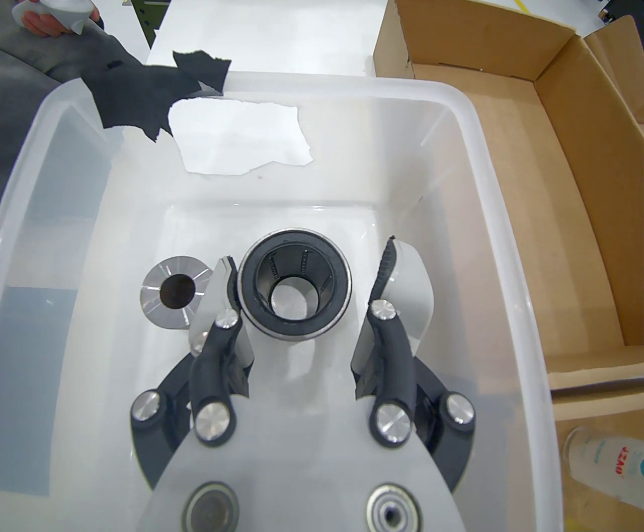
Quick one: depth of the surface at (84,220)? 119 millimeters.
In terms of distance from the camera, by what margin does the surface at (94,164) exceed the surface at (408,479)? 75 millimeters.
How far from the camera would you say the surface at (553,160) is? 230 millimeters.
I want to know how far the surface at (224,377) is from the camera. 68 millimeters.
